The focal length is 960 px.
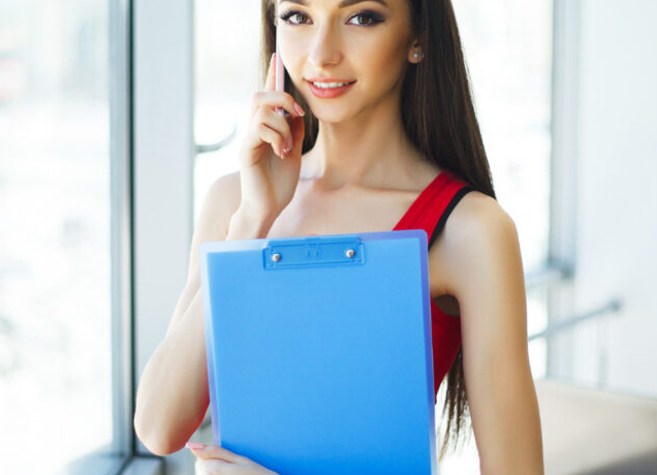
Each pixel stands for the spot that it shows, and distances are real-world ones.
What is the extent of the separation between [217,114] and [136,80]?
349mm

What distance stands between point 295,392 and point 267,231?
0.72 ft

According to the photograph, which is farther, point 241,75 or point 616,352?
point 616,352

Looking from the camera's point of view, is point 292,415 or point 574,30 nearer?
point 292,415

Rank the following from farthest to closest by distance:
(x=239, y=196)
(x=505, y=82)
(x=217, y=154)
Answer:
1. (x=505, y=82)
2. (x=217, y=154)
3. (x=239, y=196)

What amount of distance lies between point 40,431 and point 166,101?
0.65 metres

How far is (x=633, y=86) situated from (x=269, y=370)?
11.0 feet

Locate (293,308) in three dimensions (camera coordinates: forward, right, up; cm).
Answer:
(89, -3, -7)

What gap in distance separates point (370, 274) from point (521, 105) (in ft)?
10.4

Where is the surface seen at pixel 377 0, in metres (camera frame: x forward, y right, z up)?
(1.04, 0.05, 0.26)

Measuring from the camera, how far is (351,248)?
875mm

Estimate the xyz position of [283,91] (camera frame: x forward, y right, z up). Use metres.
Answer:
(1.07, -0.05, 0.16)

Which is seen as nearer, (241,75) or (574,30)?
(241,75)

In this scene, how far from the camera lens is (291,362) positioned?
0.90 meters

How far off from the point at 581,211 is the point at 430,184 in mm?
3288

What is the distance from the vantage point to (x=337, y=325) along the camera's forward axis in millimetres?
893

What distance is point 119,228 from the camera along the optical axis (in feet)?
6.12

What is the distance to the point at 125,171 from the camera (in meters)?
1.87

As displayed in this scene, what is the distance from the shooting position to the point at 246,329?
2.95 feet

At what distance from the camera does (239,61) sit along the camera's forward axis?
2293 millimetres

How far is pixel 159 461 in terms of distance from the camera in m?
1.91

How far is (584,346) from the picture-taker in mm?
4161

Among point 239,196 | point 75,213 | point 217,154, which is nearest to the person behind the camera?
point 239,196
